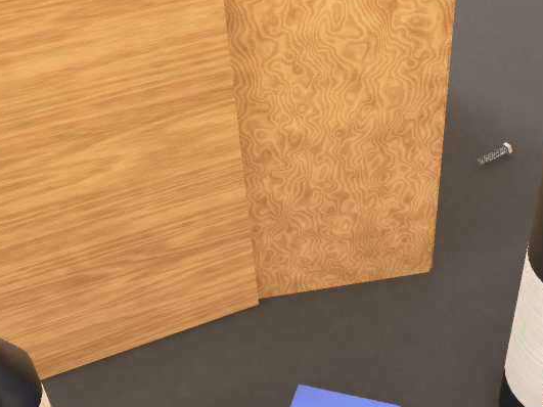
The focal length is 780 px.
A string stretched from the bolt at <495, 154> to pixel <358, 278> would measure 23.4cm.
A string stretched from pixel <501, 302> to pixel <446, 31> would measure 24.9cm.
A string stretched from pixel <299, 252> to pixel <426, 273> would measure 12.4cm.
